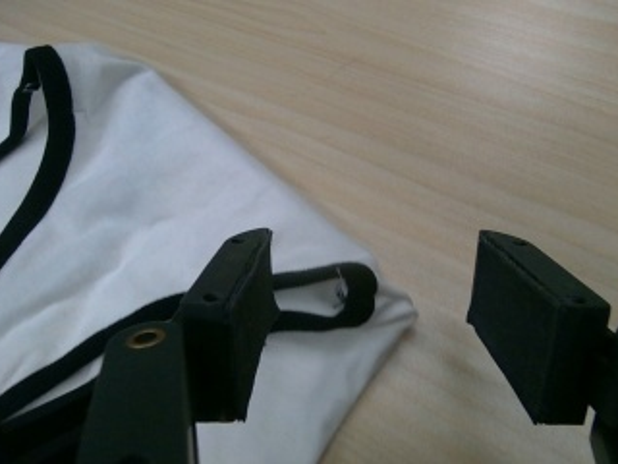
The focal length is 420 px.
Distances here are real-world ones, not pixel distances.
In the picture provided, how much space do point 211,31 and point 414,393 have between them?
0.652ft

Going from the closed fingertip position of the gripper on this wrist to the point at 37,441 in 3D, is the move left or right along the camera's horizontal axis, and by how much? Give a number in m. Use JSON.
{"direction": "left", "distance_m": 0.053}

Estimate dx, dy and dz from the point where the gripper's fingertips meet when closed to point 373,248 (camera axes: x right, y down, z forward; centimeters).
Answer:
(0.8, -0.1, 4.0)

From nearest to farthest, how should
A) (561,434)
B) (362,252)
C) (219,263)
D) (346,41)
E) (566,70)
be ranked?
(219,263)
(561,434)
(362,252)
(566,70)
(346,41)

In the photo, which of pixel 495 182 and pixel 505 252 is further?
pixel 495 182

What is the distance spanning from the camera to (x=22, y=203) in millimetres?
184

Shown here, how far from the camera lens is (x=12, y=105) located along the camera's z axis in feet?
0.68

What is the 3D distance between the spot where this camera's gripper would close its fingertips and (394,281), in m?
0.04

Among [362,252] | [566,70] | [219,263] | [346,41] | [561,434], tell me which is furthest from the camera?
[346,41]

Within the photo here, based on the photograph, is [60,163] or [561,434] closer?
[561,434]

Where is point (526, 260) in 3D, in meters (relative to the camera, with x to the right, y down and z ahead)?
(0.044, 0.006, 0.082)

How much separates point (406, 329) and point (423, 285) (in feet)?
0.06

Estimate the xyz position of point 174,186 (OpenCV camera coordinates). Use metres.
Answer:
(-0.055, -0.019, 0.177)

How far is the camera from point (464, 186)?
0.16 meters

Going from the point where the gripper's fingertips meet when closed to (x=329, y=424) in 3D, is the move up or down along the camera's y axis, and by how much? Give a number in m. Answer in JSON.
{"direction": "down", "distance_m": 0.053}

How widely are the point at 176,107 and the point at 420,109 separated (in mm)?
105

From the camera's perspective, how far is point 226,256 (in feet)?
0.28

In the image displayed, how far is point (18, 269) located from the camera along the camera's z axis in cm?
17.4

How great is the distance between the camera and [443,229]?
0.15m

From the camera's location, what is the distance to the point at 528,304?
7.5cm

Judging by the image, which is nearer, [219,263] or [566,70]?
[219,263]

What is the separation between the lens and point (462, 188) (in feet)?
0.51

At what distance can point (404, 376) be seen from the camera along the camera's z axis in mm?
131

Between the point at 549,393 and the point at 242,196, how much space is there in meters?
0.12

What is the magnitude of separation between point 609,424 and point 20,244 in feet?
0.67

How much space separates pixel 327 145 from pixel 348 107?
2.2 centimetres

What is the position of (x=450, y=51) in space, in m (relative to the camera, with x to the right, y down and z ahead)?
(0.065, -0.082, 0.186)
